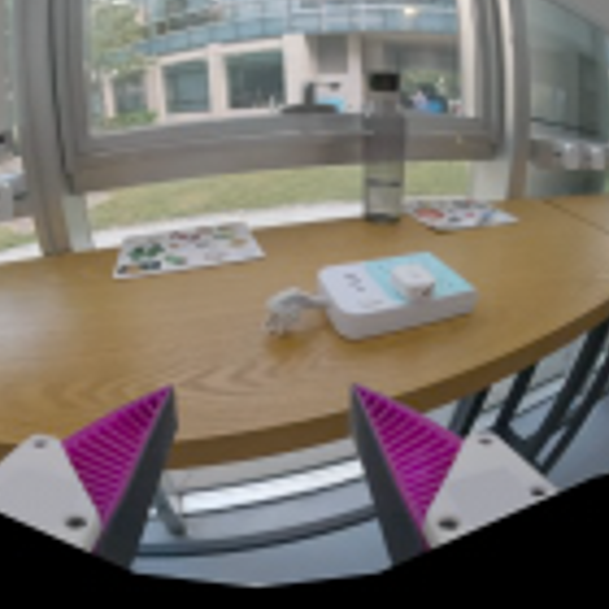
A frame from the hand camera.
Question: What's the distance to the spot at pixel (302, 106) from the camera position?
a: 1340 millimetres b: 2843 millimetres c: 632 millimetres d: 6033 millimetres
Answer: c: 632 millimetres

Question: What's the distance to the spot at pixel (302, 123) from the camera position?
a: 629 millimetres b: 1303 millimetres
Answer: a: 629 millimetres

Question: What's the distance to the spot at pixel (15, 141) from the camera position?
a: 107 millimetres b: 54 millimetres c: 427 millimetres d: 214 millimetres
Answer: c: 427 millimetres

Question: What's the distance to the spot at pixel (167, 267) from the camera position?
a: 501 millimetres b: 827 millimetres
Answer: a: 501 millimetres

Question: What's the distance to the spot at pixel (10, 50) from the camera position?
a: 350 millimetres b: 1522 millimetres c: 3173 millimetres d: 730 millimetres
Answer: a: 350 millimetres

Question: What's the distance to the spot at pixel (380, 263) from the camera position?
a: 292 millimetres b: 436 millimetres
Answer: b: 436 millimetres

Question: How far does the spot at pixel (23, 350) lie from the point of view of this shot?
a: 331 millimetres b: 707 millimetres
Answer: a: 331 millimetres

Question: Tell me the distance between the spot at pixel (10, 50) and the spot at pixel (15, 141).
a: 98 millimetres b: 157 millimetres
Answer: b: 157 millimetres

